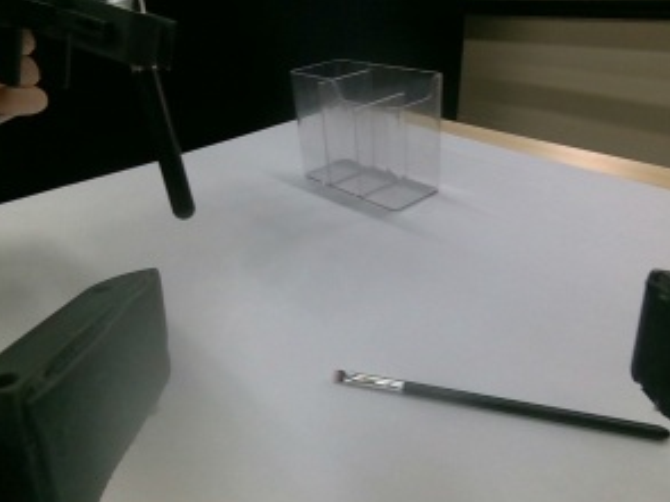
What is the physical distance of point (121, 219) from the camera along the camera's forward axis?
44.5cm

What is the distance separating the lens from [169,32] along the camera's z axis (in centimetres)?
23.0

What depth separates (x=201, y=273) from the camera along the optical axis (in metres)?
0.354

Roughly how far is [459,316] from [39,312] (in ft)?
0.890

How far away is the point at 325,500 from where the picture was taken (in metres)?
0.195

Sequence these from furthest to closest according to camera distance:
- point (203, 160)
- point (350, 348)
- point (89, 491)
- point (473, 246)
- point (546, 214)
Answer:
1. point (203, 160)
2. point (546, 214)
3. point (473, 246)
4. point (350, 348)
5. point (89, 491)

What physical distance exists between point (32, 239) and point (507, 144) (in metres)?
0.496

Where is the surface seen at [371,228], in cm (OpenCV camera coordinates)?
(2.9, -1.8, 38.6)

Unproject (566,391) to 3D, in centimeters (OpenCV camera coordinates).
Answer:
(11.0, 6.7, 22.8)

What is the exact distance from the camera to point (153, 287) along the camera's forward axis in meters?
0.083

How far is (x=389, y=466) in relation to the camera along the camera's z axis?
20.5 cm

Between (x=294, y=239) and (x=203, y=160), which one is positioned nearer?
(x=294, y=239)

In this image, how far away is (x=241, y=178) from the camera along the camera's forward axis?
0.502 metres

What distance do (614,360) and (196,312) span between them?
0.784 ft

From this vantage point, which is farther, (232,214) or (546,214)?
(232,214)

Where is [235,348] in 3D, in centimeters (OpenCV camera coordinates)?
(-5.6, 5.5, 28.0)

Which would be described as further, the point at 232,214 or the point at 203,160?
the point at 203,160

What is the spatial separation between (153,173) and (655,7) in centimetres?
104.0

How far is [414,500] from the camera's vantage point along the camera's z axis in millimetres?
191

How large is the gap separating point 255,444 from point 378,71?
0.329m

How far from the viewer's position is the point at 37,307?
1.107 ft

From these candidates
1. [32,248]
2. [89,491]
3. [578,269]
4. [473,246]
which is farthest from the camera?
[32,248]

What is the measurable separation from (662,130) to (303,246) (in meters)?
1.355
